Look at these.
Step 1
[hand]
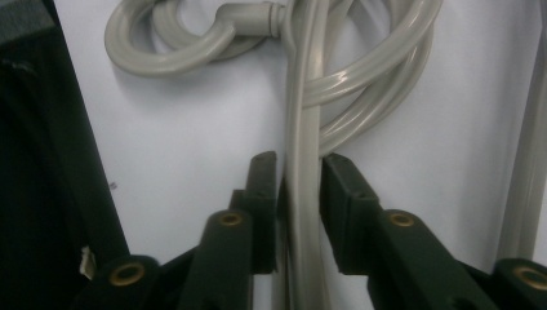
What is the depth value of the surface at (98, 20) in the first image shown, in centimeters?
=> Approximately 14.7 cm.
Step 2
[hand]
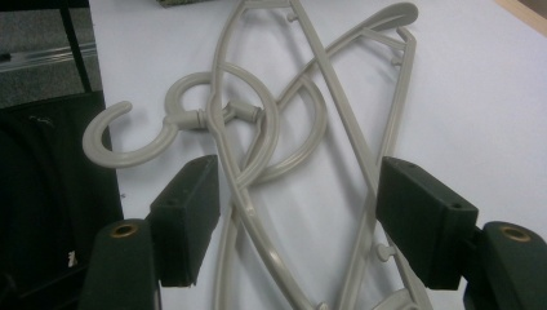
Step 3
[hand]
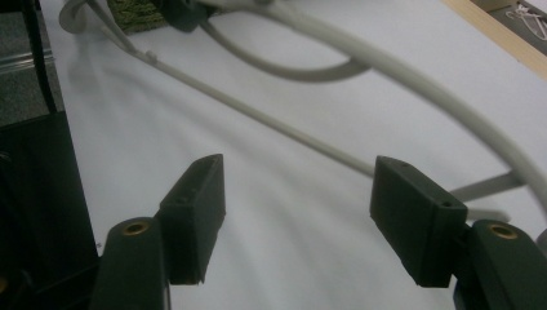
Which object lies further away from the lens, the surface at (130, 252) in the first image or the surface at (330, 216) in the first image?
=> Looks like the surface at (130, 252) in the first image.
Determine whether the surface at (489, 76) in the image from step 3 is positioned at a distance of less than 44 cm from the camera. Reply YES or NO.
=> YES
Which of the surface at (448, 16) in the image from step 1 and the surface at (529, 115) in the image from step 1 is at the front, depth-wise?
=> The surface at (529, 115) in the image from step 1 is closest.
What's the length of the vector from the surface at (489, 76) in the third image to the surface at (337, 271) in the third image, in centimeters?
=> Close to 30.8 cm.
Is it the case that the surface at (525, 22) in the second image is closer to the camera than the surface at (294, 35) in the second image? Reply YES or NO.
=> NO
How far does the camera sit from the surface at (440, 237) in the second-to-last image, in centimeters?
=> Close to 7.1 cm.
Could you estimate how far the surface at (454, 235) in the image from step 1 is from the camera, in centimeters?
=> It's about 11.3 cm away.
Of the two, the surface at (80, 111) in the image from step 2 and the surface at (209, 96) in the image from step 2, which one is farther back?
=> Probably the surface at (80, 111) in the image from step 2.
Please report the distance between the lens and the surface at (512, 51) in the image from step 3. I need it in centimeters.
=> Its depth is about 39.7 cm.
